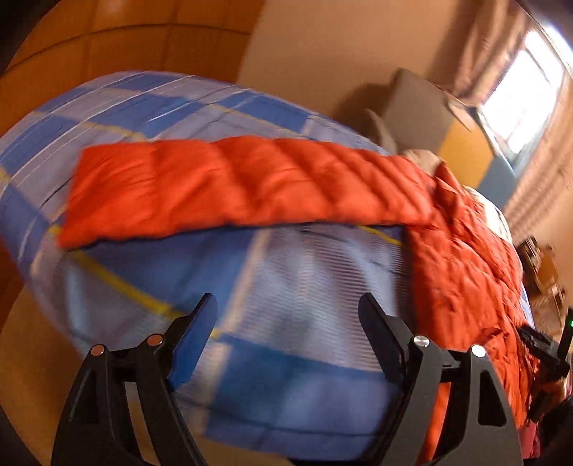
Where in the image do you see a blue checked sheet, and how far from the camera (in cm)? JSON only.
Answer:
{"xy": [287, 272], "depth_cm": 15.3}

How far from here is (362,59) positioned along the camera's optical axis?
94.9cm

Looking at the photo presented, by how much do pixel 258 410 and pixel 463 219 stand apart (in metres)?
0.361

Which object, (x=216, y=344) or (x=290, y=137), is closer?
(x=216, y=344)

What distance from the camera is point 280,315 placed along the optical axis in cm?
13.1

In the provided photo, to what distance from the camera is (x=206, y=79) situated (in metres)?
0.420

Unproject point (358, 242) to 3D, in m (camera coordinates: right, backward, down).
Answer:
(0.070, -0.203, 0.001)

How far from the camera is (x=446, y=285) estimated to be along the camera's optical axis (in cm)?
16.4

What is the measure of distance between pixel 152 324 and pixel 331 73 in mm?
1512

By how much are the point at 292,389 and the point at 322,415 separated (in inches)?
0.99

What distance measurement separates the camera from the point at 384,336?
82 millimetres

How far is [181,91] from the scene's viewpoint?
1.084 feet

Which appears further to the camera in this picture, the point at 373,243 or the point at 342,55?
the point at 342,55

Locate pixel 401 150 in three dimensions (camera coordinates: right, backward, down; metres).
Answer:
(0.604, -0.955, -0.468)

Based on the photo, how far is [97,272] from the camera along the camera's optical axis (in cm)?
10.3

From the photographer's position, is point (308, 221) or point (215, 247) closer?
point (215, 247)

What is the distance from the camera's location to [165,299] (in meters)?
0.112

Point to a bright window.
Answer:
(523, 97)

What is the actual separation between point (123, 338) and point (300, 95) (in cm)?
153.9
